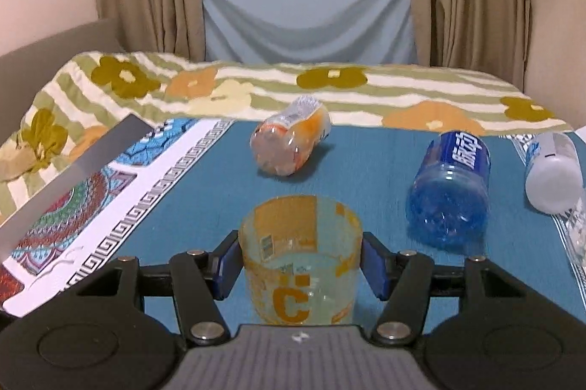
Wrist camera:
1. In terms of distance to the camera, which is greater: the orange-label bottle at pixel (291, 147) or the blue bottle at pixel (452, 189)? Answer in a sentence.
The orange-label bottle is farther.
2. The orange-label bottle at pixel (291, 147) width? Report lengths in cm. Answer in a sentence.
It's about 5.5 centimetres across.
3. Roughly how far is the white-capped bottle at pixel (552, 170) from the blue bottle at pixel (452, 189) in the actual scene? Report lengths in cm. Tell me briefly.
Approximately 11.8 centimetres.
